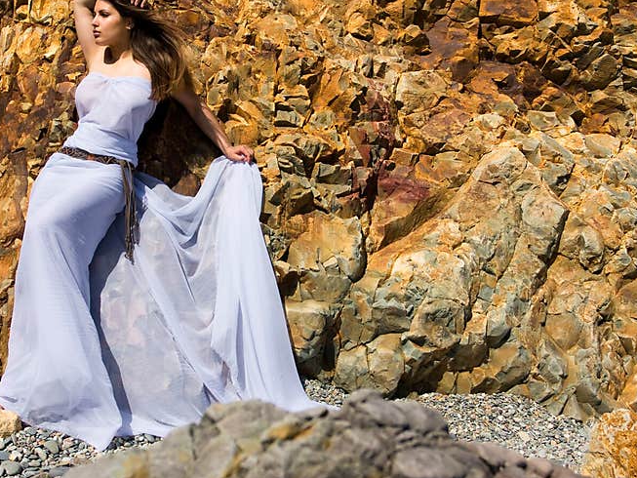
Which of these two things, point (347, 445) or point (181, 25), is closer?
point (347, 445)

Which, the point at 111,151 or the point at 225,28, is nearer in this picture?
the point at 111,151

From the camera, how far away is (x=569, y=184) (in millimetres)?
5561

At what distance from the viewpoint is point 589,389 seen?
4.88 metres

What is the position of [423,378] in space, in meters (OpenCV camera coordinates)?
(0.78, 1.04, 4.92)

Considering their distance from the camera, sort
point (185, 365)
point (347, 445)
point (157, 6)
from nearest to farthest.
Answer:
point (347, 445) → point (185, 365) → point (157, 6)

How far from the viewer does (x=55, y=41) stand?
5.27m

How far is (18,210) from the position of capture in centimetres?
491

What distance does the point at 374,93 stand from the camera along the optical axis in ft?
17.9

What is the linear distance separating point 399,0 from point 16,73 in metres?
3.34

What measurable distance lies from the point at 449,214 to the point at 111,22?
2.89m

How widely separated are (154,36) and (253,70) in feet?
2.64

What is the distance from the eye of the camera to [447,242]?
5132mm

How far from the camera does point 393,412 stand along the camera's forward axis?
2380 mm

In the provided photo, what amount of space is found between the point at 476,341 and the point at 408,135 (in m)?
1.83

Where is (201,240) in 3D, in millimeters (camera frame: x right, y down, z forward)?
(-828, 11, 4705)

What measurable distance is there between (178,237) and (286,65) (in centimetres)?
165

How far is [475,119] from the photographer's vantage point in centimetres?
565

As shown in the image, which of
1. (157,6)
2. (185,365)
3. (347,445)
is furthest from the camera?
(157,6)

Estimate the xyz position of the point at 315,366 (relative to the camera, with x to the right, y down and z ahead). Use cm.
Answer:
(-2, 93, 483)

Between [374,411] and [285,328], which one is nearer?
[374,411]

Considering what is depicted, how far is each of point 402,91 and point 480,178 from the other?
1.02 meters

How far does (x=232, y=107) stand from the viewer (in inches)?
203
